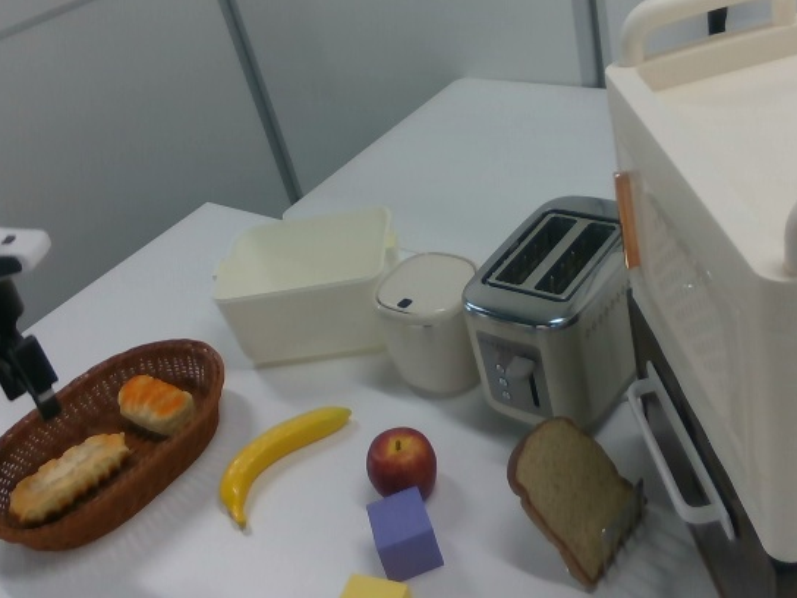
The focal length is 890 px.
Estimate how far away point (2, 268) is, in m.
0.92
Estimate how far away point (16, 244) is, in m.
0.94
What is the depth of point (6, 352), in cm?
96.3
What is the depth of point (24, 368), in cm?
94.5
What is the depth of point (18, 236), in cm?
95.3
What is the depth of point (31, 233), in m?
0.96
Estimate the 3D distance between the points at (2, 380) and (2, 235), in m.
0.20
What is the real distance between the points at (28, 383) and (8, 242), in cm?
15.7
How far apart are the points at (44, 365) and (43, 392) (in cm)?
3.7
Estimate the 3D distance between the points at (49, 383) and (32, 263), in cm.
13.5
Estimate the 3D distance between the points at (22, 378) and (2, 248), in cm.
14.9
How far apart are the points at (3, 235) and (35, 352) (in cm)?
13.0
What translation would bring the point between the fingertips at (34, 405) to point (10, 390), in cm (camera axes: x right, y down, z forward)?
-3.7, -1.4, 2.1
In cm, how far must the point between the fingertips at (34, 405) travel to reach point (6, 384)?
4.8
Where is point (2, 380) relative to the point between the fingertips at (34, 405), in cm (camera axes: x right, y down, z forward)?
-4.3, -2.7, 1.2
